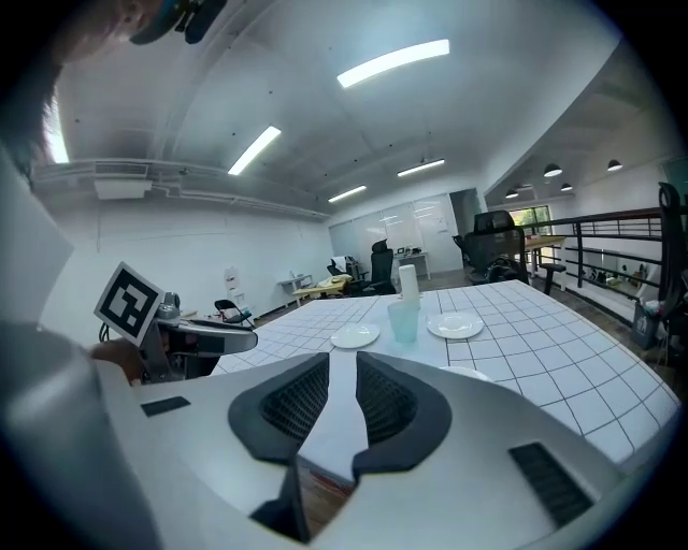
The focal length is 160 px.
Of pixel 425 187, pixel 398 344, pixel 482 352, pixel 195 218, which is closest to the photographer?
pixel 482 352

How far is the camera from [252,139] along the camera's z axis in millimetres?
2455

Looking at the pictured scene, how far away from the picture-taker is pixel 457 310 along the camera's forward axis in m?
0.484

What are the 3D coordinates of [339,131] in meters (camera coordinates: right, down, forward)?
(-0.041, -3.134, 2.983)

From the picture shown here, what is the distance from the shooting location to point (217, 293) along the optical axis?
9.296 ft

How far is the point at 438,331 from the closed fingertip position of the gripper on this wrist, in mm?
427

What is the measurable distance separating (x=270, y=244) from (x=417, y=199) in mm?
4625

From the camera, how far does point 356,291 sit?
100.11 inches

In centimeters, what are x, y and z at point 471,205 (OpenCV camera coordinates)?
(408.0, -204.3, 407.0)

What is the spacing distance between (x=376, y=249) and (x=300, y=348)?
2.083 m

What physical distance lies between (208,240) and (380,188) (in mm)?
5200

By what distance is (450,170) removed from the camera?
3.902m

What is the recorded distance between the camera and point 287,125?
249.0cm

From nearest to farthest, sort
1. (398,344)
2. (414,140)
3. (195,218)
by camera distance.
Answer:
(398,344) → (195,218) → (414,140)

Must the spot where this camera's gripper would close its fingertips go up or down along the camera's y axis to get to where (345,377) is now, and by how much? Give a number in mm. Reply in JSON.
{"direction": "down", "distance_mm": 180}

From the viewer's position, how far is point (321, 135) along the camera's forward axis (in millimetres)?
3030

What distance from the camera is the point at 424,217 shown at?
15.175 feet

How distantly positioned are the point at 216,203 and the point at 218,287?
195.6 cm

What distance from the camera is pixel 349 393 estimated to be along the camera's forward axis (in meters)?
0.267

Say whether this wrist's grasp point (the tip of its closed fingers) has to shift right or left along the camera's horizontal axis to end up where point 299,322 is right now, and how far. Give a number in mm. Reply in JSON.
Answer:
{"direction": "left", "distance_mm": 192}

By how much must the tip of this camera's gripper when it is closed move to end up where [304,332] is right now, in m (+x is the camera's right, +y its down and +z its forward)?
(-0.137, 0.192, 0.506)

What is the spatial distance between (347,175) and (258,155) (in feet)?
8.958

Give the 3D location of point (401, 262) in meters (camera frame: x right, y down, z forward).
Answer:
(1.950, -0.266, 5.036)

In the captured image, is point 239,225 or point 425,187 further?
point 425,187

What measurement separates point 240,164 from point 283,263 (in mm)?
2788

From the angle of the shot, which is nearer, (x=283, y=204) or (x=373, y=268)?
(x=373, y=268)

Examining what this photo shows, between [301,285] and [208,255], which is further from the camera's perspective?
[301,285]
